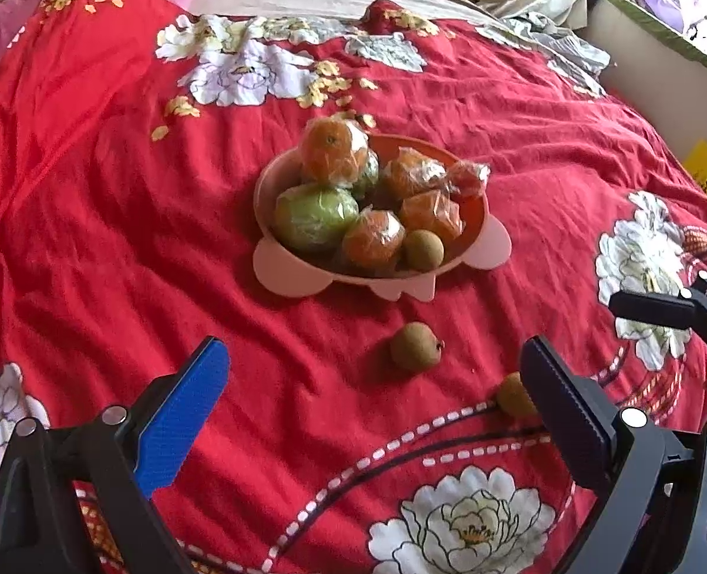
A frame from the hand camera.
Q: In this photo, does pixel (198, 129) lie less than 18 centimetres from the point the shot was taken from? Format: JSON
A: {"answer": false}
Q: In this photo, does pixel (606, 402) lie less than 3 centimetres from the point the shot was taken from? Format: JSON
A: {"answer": false}
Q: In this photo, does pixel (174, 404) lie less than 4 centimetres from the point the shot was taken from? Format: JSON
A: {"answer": false}
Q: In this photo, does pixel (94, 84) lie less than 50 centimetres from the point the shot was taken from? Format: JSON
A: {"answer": true}
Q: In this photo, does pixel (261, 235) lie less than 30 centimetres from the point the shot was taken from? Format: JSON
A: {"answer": true}
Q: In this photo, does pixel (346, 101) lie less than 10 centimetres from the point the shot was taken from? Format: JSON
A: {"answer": false}
